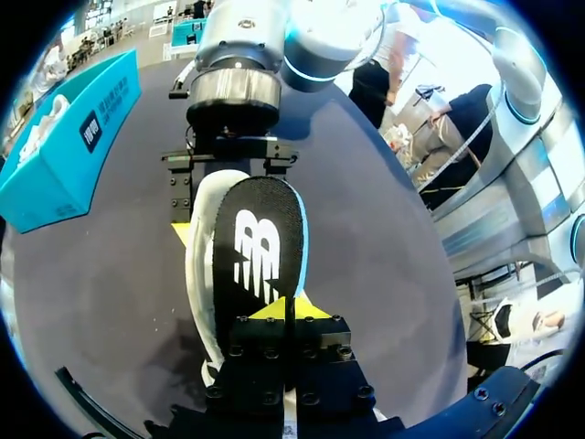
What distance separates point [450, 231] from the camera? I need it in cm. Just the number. 53.4
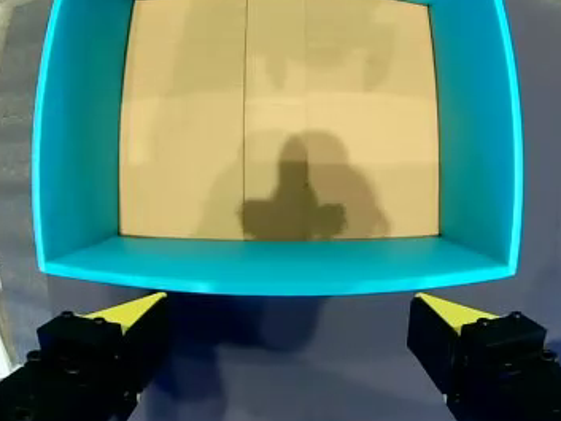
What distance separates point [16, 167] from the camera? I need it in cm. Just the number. 35.4
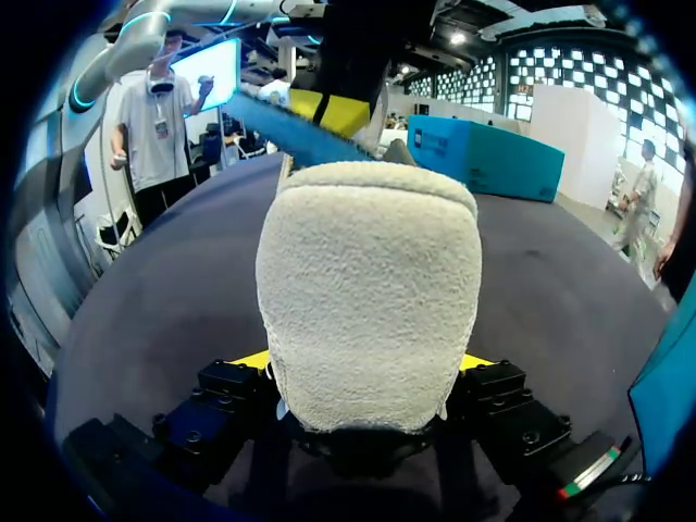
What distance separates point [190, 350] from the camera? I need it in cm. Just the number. 12.6
